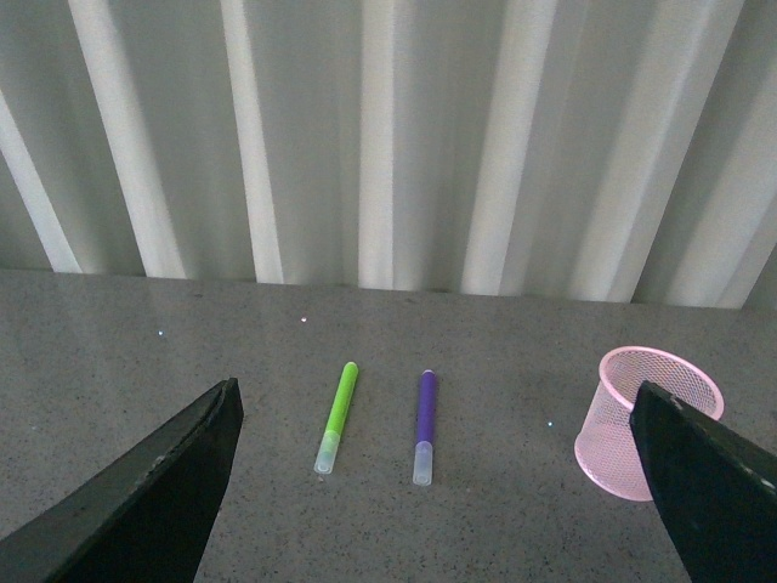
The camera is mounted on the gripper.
Q: How far away does the green marker seen at 338,414 sit from the point where this was shot?
(1) 45.5 cm
(2) 24.7 cm
A: 1
Q: Find the gripper-frame vertical offset from the pointing axis to the green marker seen at 338,414.
(1) down 25.3 cm
(2) up 25.3 cm
A: 1
Q: Fingertips to the purple pen seen at 425,419: how far?
(1) 22.4 cm
(2) 61.1 cm
(3) 37.0 cm
A: 3
Q: Where does the green marker seen at 338,414 sit laterally compared with the fingertips?
(1) left 5.5 cm
(2) right 5.5 cm
A: 1
